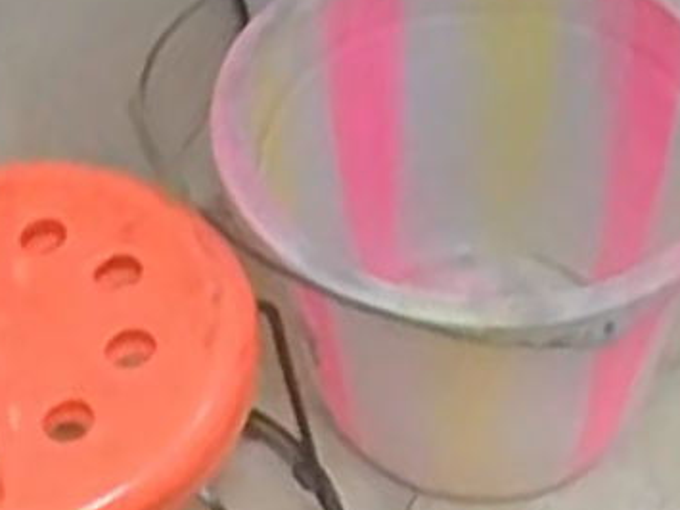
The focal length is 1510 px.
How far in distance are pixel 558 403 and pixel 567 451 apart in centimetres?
4.7

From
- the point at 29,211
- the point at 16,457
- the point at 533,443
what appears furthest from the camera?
the point at 533,443

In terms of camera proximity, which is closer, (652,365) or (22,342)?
(22,342)

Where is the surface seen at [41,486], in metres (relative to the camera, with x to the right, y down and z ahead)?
(-0.135, 0.105, 0.705)

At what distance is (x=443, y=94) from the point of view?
1.033 m

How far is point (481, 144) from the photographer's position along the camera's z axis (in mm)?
1053

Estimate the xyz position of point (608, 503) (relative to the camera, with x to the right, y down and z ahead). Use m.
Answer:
(0.172, 0.160, 0.958)

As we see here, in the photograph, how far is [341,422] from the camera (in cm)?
100.7

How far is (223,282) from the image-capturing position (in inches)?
30.05

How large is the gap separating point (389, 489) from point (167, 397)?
12.00 inches

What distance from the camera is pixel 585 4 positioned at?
3.153 feet

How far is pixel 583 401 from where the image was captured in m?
0.922

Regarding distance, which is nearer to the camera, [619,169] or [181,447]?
[181,447]

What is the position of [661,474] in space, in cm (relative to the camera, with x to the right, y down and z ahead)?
(21.2, 14.5, 98.0)

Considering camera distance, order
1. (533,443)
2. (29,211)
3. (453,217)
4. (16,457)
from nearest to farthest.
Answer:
(16,457), (29,211), (533,443), (453,217)

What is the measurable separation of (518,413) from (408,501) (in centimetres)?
10.6

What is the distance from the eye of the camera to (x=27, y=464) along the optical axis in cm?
71.2

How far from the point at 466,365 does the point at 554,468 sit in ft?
0.333

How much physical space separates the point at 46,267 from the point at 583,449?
0.373 meters

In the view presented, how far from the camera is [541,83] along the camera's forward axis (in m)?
1.017

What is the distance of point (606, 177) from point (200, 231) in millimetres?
385

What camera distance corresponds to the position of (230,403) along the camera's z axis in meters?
0.736

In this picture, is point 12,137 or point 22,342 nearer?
point 22,342
